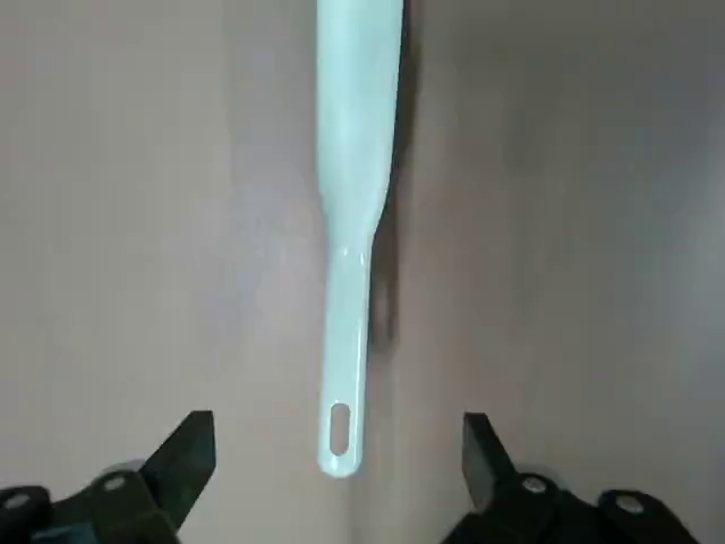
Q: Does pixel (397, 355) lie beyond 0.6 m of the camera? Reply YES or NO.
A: NO.
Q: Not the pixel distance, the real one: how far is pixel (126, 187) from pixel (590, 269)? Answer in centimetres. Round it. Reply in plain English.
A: In the real scene, pixel (126, 187) and pixel (590, 269) are separated by 29 cm, point to point.
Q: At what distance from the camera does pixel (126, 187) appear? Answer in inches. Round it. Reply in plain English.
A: From the lens, pixel (126, 187) is about 11 in away.
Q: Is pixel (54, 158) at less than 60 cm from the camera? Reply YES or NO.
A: YES.
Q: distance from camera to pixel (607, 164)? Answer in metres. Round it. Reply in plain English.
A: The distance from the camera to pixel (607, 164) is 0.25 m.
